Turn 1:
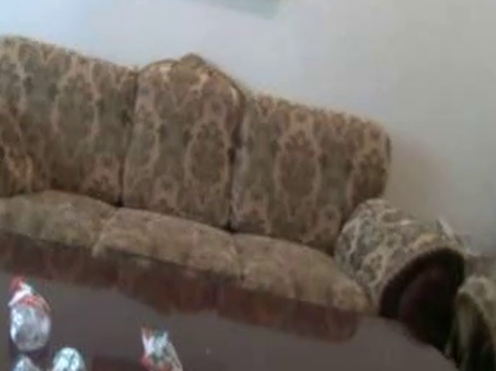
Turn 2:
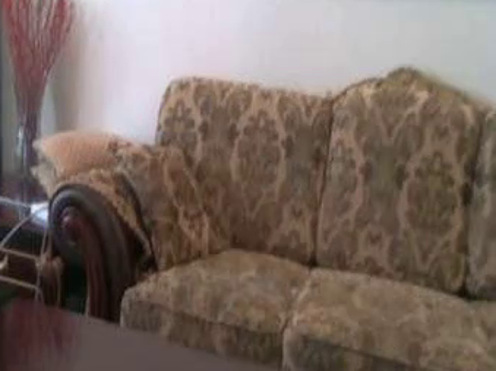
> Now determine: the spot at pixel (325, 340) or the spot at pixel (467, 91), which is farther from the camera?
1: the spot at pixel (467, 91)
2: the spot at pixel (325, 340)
1
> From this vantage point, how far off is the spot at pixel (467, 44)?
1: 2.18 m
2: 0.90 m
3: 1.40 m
1
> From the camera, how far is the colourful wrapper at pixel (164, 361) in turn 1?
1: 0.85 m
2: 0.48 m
1
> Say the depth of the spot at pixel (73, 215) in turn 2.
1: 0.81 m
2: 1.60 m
2
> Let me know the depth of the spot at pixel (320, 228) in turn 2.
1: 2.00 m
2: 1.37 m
1
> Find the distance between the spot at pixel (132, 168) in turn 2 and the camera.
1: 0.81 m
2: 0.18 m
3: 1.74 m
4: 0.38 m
3
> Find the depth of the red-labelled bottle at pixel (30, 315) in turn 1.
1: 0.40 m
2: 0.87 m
2
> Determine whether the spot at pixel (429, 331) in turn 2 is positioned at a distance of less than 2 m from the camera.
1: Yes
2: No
1
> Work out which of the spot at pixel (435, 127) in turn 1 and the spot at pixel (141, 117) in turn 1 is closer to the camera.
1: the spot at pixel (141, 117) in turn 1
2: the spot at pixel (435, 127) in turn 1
1
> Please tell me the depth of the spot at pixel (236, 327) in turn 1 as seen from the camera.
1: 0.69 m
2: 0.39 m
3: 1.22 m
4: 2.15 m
3
